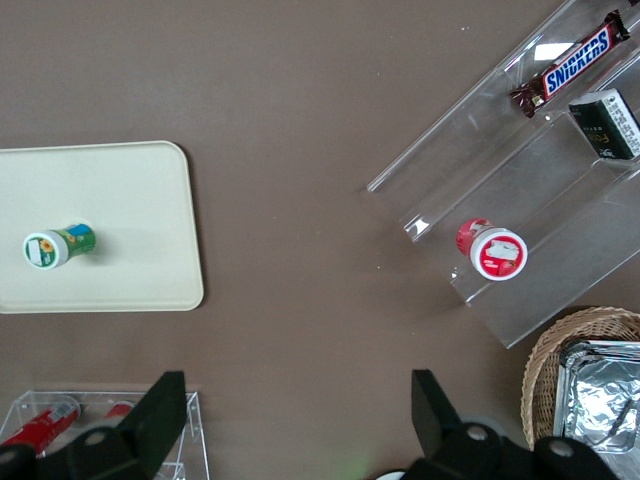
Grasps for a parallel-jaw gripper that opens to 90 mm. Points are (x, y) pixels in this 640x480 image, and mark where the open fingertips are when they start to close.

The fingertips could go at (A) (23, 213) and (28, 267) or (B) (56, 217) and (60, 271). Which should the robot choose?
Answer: B

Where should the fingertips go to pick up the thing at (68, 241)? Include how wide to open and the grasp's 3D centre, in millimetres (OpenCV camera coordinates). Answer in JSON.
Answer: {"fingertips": [[46, 222], [68, 269]], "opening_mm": 74, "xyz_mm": [-394, 8, 563]}

